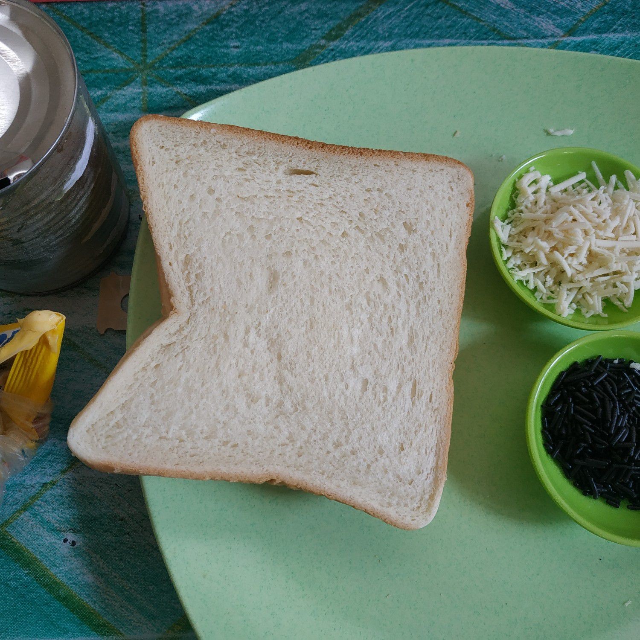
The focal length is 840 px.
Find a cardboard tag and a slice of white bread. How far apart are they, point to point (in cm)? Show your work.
Cardboard tag: at (112, 303), depth ≈ 30.6 cm
Slice of white bread: at (292, 317), depth ≈ 27.6 cm
Difference across the image ≈ 6.7 cm
Depth difference = 30.6 - 27.6 = 3.0 cm
Distance = √(difference across the image² + depth difference²) = √(6.7² + 3.0²) = 7.3 cm
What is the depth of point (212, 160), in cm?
28.0
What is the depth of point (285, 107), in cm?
30.8
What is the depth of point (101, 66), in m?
0.324
